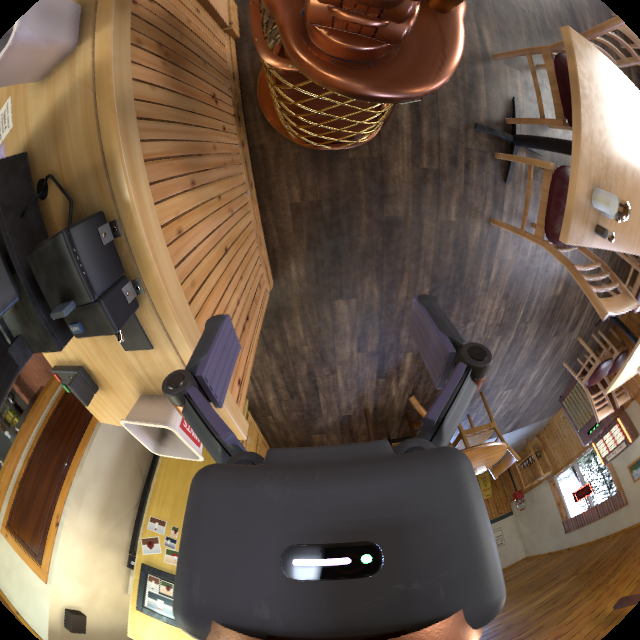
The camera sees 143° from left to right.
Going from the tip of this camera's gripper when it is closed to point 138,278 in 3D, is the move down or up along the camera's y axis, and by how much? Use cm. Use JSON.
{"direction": "up", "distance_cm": 7.1}

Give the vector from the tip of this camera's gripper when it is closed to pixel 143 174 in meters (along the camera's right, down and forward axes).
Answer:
(-0.282, -0.233, 0.158)

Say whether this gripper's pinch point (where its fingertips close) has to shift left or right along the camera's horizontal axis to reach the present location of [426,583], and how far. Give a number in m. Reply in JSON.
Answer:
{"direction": "right", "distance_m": 0.018}

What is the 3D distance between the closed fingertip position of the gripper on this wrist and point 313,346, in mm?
1563

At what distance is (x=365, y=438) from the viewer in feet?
8.22

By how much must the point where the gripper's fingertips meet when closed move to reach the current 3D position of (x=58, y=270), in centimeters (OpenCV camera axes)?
(-38.5, -7.4, 9.5)

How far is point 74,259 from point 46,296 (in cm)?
13.3

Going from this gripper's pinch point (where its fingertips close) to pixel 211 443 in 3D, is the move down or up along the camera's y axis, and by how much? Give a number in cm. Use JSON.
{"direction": "down", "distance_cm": 4.2}

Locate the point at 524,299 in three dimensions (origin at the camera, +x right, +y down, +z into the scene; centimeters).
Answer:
(154.6, -15.5, 150.8)

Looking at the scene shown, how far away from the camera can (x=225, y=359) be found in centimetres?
12.0

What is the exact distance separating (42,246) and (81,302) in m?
0.11

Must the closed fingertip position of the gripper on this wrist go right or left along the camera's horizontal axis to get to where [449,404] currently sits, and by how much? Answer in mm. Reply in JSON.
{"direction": "right", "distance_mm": 41}

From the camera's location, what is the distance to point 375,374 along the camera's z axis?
1881mm

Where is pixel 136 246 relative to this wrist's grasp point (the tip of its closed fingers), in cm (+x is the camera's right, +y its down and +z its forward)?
(-29.3, -11.8, 18.8)

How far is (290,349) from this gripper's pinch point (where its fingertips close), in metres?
1.59

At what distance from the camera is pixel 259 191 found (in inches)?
43.32

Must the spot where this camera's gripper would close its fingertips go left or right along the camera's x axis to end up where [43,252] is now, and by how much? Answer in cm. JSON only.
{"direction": "left", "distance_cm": 41.1}

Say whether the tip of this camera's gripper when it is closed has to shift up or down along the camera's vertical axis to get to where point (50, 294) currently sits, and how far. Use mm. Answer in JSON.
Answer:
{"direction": "up", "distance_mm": 43}

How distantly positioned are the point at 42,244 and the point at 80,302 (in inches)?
4.51

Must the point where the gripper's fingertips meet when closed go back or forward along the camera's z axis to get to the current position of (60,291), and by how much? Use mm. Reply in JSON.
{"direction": "forward", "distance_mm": 115}
